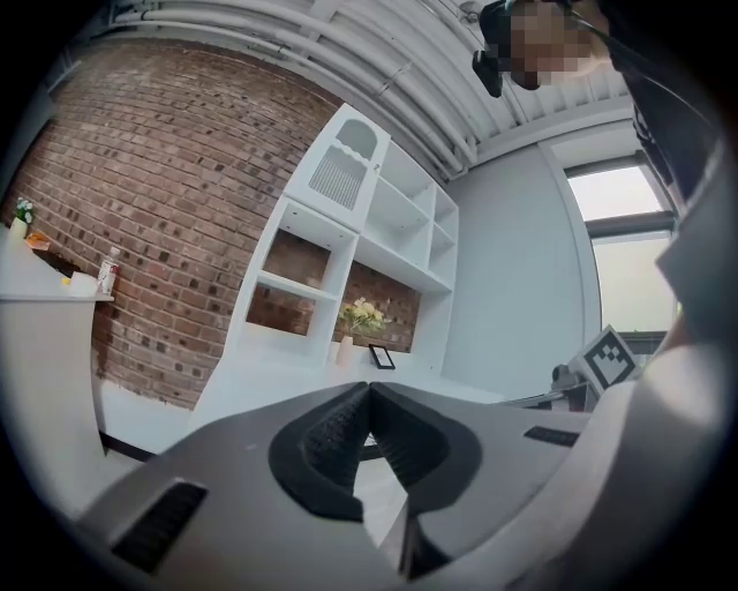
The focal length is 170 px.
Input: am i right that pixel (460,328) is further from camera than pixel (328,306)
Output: Yep.
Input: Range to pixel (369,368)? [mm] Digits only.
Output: 744
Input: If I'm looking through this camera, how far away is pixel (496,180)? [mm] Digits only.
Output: 1197
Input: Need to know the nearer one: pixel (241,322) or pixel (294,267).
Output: pixel (241,322)
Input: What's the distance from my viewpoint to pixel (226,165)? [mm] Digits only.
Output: 560
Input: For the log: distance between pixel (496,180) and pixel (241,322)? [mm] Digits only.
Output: 2021
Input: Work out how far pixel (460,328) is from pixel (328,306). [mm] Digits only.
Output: 1008
